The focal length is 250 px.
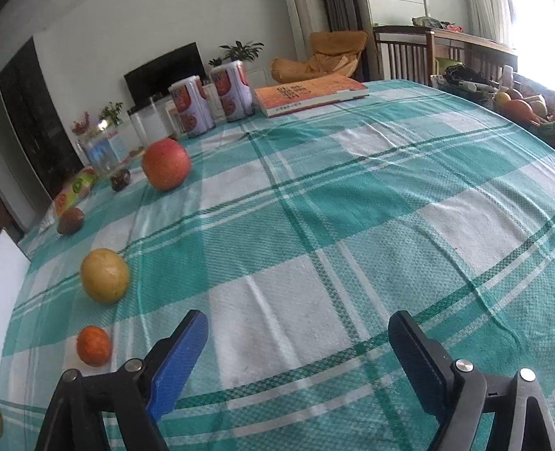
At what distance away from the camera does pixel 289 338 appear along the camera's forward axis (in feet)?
0.436

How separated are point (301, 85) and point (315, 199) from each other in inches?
15.13

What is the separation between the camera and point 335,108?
40.3cm

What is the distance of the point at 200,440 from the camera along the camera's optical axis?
3.72 inches

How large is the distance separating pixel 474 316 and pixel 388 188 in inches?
5.30

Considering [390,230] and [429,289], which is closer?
[429,289]

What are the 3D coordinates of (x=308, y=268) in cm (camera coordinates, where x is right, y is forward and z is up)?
(2.1, 16.8, -2.9)

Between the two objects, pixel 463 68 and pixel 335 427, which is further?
pixel 463 68

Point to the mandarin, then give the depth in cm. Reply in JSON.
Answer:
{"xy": [93, 346], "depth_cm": 13.1}

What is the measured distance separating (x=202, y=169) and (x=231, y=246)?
0.173 meters

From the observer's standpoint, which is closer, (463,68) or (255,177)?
(255,177)

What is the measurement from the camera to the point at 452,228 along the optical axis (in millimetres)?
158

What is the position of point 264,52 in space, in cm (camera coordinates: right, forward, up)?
(-18.5, 233.0, 193.9)

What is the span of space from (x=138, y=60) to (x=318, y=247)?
3071 mm

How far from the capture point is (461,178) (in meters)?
0.198

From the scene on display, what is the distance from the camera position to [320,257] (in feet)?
0.565

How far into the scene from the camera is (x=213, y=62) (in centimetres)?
225.7

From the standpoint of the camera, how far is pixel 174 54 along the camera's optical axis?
210.3cm
